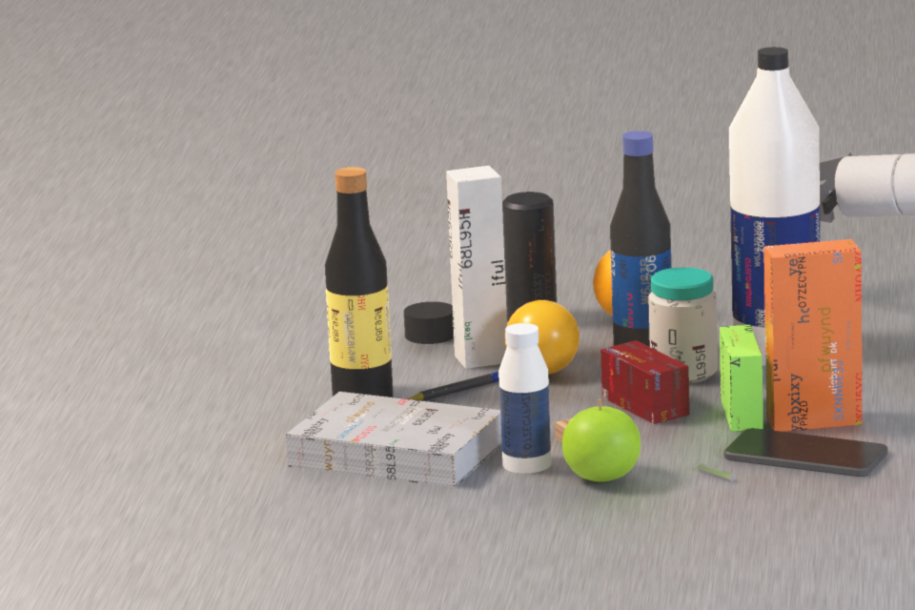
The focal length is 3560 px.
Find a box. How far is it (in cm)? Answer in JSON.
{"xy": [645, 381], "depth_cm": 338.7}
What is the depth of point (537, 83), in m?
4.542
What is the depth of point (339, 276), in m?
3.429
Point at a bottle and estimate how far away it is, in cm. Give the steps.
Position in the image: (637, 241)
Endpoints: (637, 130), (643, 342)
Apparent size = sqrt((643 - 637)**2 + (342 - 130)**2) = 212 px
Actual size ~ 21.2 cm
Depth = focal length * actual size / apparent size = 3560 * 21.2 / 212 = 356.0 cm
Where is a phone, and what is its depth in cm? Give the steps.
Position in the image: (806, 452)
Endpoints: (731, 443), (880, 461)
Apparent size = sqrt((880 - 731)**2 + (461 - 443)**2) = 150 px
Actual size ~ 14.3 cm
Depth = focal length * actual size / apparent size = 3560 * 14.3 / 150 = 339.4 cm
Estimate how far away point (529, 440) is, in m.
3.278
